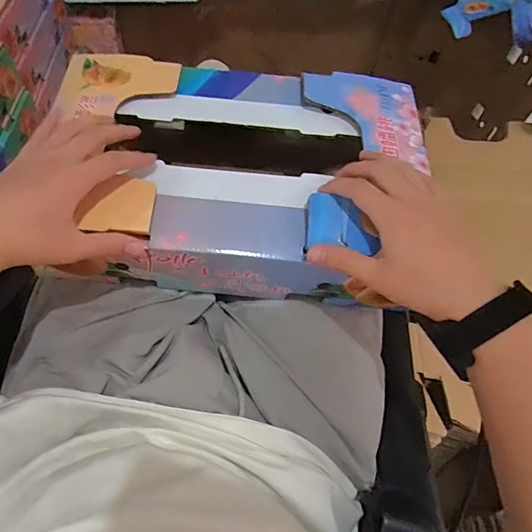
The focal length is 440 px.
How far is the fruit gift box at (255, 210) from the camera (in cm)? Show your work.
Edge pixels: (57, 104), (423, 136)
Physical size ≈ 41.0 cm
Apparent size = √((423 − 57)² + (136 − 104)²) = 367 px
Depth = focal length × physical size ÷ apparent size = 440 × 41.0 ÷ 367 = 49.2 cm
